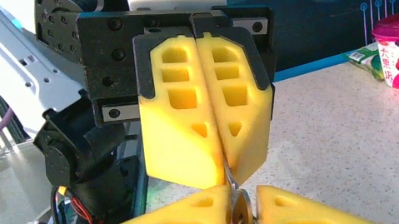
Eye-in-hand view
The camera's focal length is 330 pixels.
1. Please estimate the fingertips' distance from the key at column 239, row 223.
0.3 in
